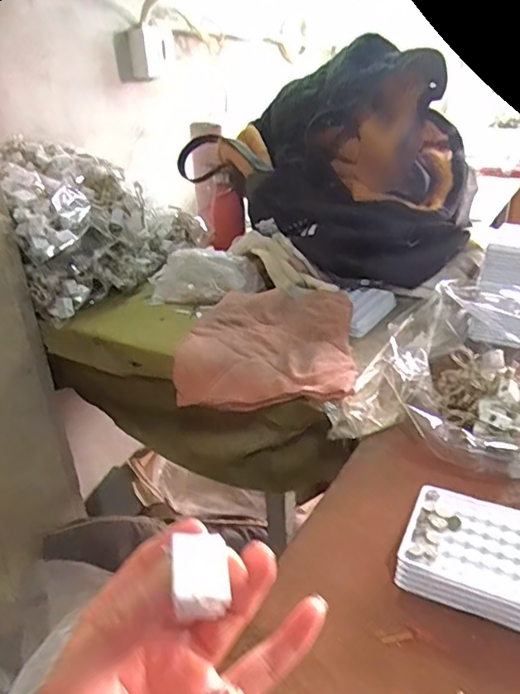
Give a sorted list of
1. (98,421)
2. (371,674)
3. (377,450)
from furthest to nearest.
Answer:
1. (98,421)
2. (377,450)
3. (371,674)

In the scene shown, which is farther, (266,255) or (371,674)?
(266,255)

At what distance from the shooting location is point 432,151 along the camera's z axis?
788mm

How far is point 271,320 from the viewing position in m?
0.696

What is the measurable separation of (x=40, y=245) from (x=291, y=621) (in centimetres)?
58.7

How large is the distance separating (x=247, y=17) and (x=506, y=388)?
1.258 metres

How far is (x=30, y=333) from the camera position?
71.9 centimetres

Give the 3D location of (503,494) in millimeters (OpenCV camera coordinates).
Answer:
(220, 133, 492)

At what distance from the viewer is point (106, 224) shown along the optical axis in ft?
2.596

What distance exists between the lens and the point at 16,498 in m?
0.753

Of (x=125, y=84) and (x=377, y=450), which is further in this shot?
(x=125, y=84)

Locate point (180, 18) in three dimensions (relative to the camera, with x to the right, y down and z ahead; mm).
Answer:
(-168, -698, 1159)

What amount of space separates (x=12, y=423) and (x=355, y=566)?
0.514m

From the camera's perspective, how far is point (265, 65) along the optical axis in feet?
4.854

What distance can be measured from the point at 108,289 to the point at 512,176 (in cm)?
137.4

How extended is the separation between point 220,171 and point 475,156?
120.4 cm

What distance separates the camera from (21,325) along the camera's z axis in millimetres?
707

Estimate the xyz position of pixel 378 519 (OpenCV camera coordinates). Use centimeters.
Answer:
(10.1, 14.7, 46.5)

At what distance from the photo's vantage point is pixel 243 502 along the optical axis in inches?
48.59

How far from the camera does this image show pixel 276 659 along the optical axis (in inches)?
9.00

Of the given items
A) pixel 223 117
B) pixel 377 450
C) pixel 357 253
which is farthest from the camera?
pixel 223 117

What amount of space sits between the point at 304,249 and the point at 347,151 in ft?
0.518

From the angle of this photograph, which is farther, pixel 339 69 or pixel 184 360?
pixel 339 69
